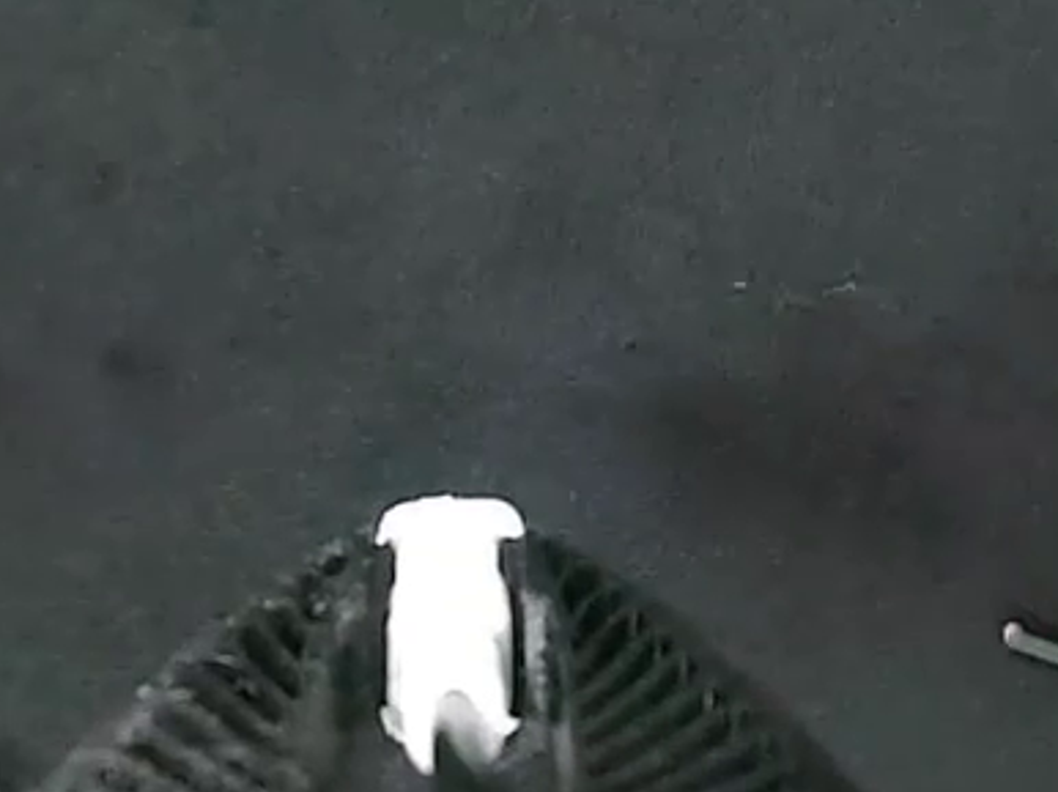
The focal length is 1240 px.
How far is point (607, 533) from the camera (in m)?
0.183
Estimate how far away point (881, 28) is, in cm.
17.3
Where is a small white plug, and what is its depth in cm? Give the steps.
Position in the image: (450, 604)
Opposite edges: (386, 636), (509, 630)
Apparent size = √((509 − 386)² + (636 − 630)²) = 123 px
Real size ≈ 1.2 cm
Distance = focal length × real size ÷ apparent size = 1240 × 1.2 ÷ 123 = 12.1 cm
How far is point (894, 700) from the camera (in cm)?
18.8
